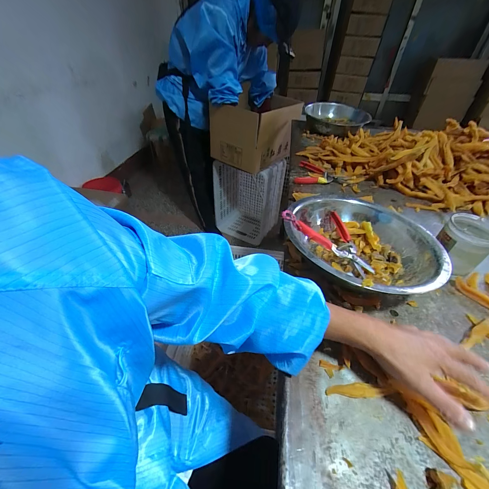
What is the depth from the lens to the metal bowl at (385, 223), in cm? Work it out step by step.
Edges: (284, 220), (451, 276)
Physical size across the line of sight ≈ 33.2 cm
Size in pixels = √((451 − 284)² + (276 − 220)²) = 176 px
Focal length ≈ 240 px
Distance = focal length × physical size ÷ size in pixels = 240 × 33.2 ÷ 176 = 45.3 cm
